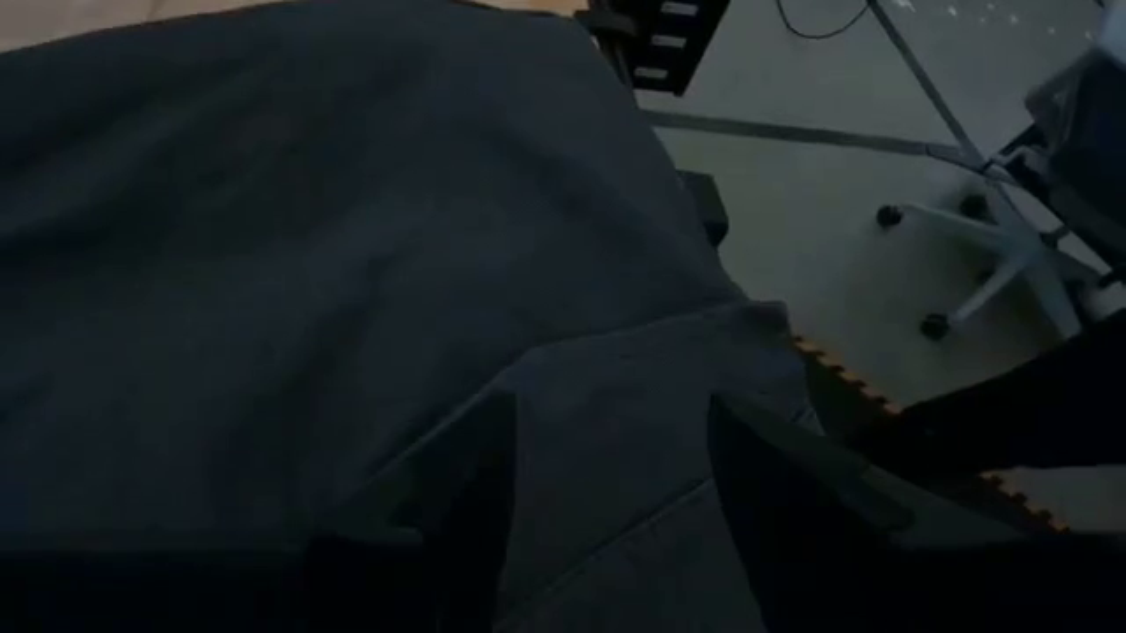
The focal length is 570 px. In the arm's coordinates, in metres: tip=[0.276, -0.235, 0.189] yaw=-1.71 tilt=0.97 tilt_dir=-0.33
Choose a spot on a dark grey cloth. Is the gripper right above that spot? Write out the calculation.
Dark grey cloth: at (606, 447)
Going straight down, the gripper lands at: (559, 493)
Offset right in the image ≈ 0.012 m
Offset up in the image ≈ 0.013 m
Image right, in the arm's axes = (cos(yaw), sin(yaw)) = (cos(-1.71), sin(-1.71)) = (-0.139, -0.990)
Image up, in the arm's axes = (-sin(yaw), cos(yaw)) = (0.990, -0.139)
Move = offset right × image right + offset up × image up = 0.012 × (-0.139, -0.990) + 0.013 × (0.990, -0.139) = (0.011, -0.014) m
New position = tip + move = (0.276, -0.235) + (0.011, -0.014) = (0.287, -0.249) m
Distance to move = √(0.011² + (-0.014)²) = 0.018 m
Lined up (within 0.02 m)? 0.018 < 0.02, so yes
